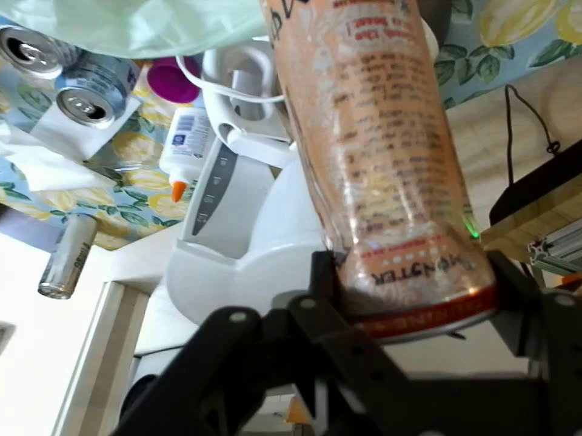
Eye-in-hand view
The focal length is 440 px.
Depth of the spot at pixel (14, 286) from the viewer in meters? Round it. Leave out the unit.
4.0
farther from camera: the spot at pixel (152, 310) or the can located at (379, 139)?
spot at pixel (152, 310)
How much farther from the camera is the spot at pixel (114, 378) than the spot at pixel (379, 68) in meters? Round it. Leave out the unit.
3.3
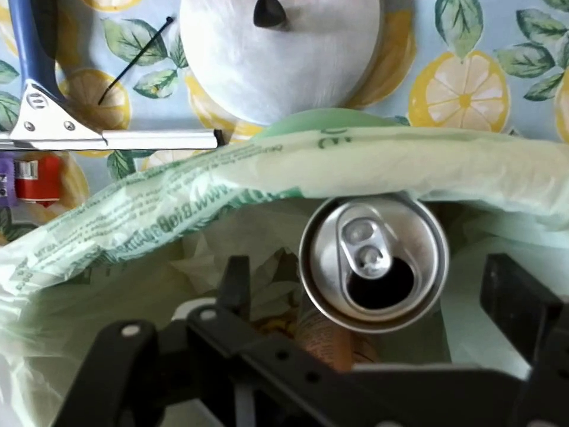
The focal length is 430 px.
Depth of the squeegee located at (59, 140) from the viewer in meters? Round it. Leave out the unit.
0.4
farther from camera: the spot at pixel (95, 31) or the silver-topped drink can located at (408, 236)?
spot at pixel (95, 31)
